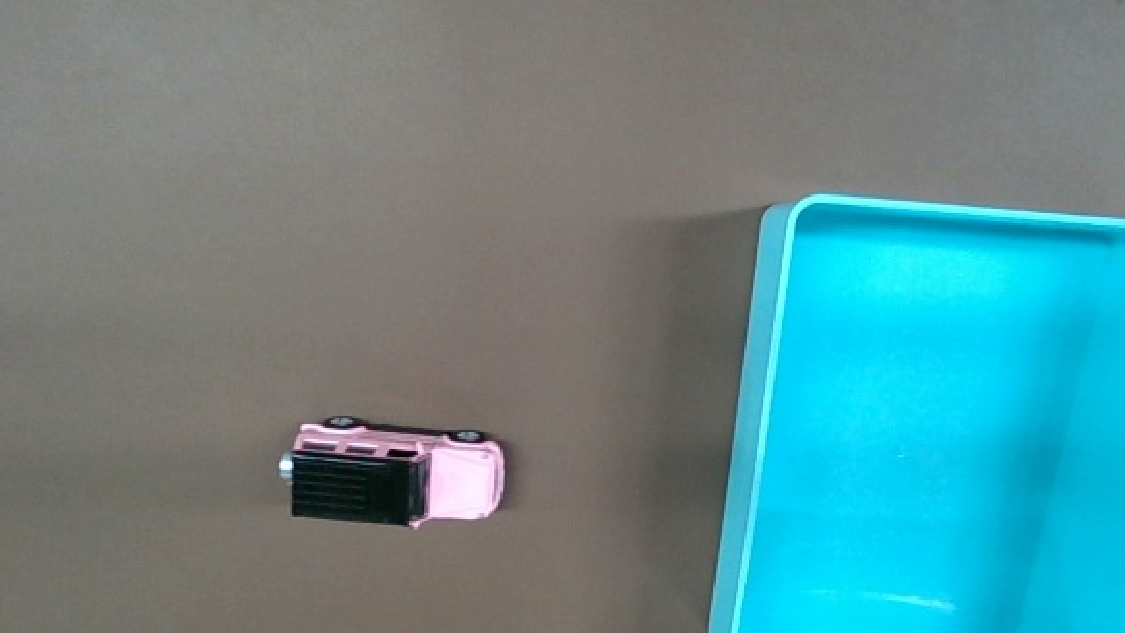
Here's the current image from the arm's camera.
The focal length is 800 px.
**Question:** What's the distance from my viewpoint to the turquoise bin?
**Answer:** 51.9 cm

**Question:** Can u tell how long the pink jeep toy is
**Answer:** 12.9 cm

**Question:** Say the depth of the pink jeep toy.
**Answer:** 45.6 cm

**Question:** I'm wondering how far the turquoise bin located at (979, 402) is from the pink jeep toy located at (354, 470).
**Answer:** 39.3 cm

